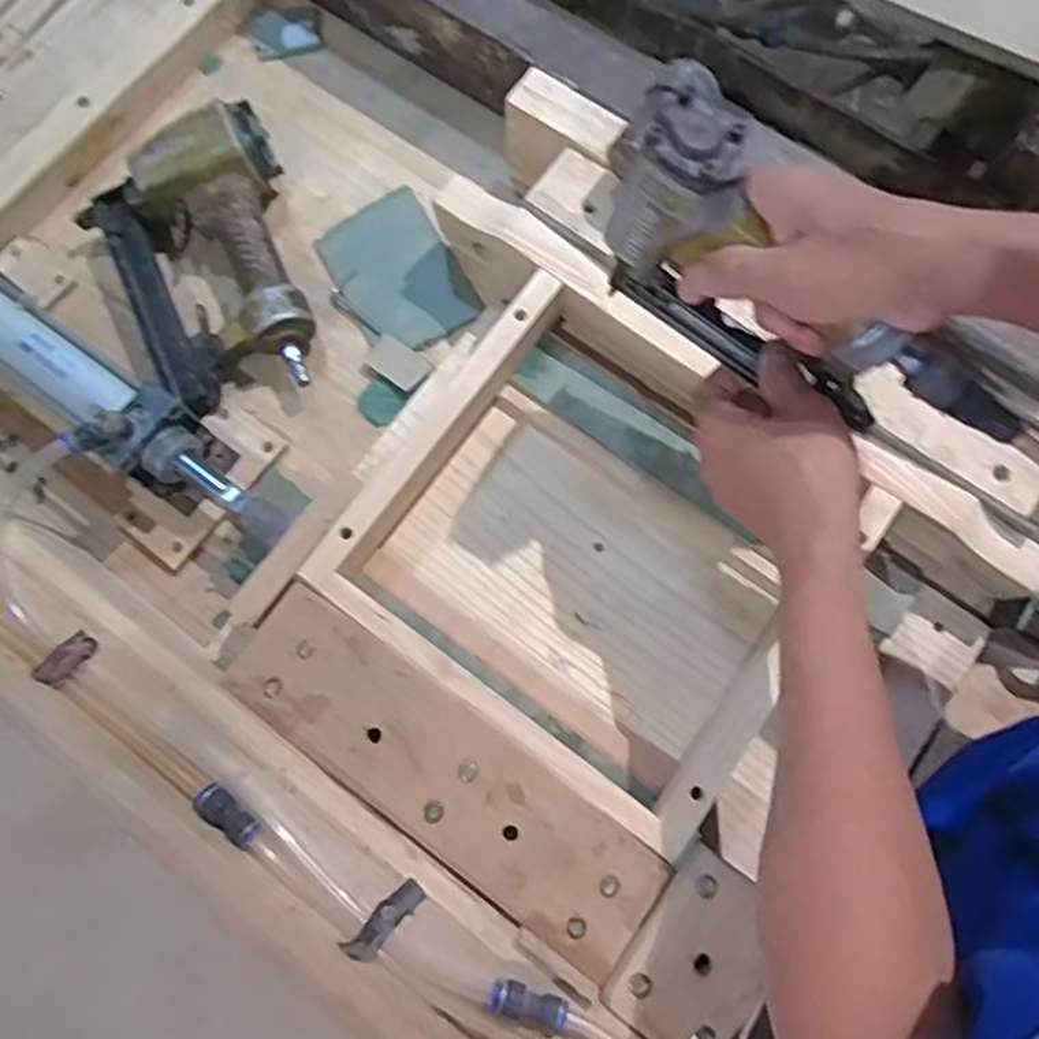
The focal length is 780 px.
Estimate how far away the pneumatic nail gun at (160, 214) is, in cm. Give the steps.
Opposite edges: (167, 125), (304, 385)
True size ≈ 22.4 cm
Apparent size = √((304 - 167)² + (385 - 125)²) = 294 px
Distance = focal length · true size / apparent size = 780 · 22.4 / 294 = 59.4 cm
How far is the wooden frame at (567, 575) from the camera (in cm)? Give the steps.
Opposite edges: (545, 272), (548, 824)
True size ≈ 37.4 cm
Apparent size = √((548 - 545)² + (824 - 272)²) = 552 px
Distance = focal length · true size / apparent size = 780 · 37.4 / 552 = 52.8 cm
